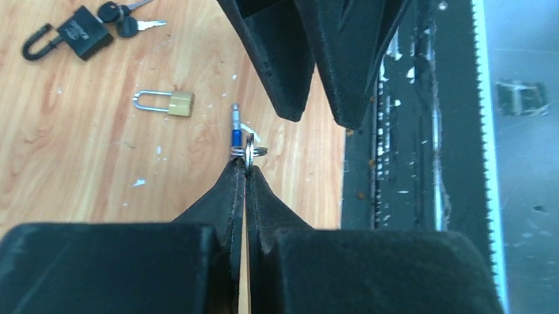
Suppose someone pokes the black padlock so it slides right in the picture; does it go away from the centre or toward the centre of the frame?
(A) away from the centre
(B) toward the centre
B
From the camera's view, does the key near column 130, row 25 add to the count of things on the gripper's left side?
(A) yes
(B) no
A
If this picture were projected onto a translucent screen, which side would the black padlock be on for someone watching from behind it: left or right?
(A) left
(B) right
B
